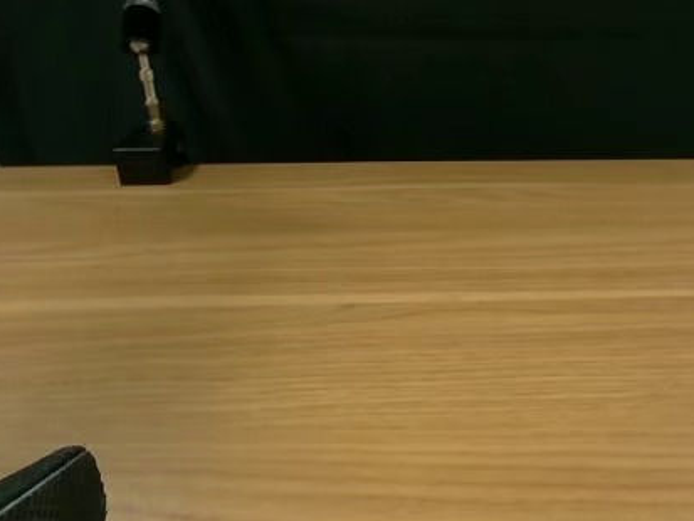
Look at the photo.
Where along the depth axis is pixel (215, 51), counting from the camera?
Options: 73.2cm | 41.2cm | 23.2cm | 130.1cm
73.2cm
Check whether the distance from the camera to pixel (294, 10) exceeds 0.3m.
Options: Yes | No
Yes
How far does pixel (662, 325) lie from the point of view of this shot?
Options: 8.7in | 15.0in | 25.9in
15.0in
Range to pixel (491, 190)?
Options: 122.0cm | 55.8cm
55.8cm
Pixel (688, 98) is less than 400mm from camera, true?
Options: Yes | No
No
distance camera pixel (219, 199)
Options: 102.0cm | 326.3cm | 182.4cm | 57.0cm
57.0cm
